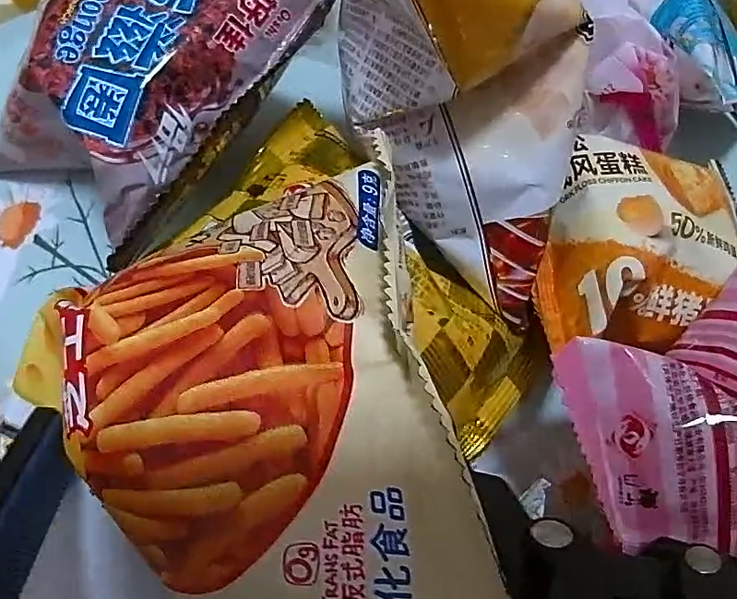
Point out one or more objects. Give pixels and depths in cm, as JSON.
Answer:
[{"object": "purple bag", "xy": [146, 69], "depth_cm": 14.8}]

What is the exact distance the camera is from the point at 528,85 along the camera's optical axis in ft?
0.49

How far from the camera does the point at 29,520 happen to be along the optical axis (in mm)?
77

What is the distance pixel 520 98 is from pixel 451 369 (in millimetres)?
79

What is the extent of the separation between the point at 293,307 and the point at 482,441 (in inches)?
4.13

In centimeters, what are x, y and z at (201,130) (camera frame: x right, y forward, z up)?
(-4.7, 15.5, 4.9)

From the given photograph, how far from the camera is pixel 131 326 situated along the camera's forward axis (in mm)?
90

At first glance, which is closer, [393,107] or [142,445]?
[142,445]

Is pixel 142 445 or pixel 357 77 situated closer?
pixel 142 445

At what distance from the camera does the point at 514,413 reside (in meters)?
0.20

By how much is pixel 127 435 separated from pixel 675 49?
0.24 meters

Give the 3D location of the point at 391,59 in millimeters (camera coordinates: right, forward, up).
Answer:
(8, 144, 64)

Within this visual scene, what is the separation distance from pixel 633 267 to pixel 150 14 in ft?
0.55

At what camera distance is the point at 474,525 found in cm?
8.1

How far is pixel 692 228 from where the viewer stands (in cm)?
17.3

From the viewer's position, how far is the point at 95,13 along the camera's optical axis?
0.484 ft

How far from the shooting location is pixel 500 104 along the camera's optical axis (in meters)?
0.15

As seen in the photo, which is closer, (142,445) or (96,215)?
(142,445)
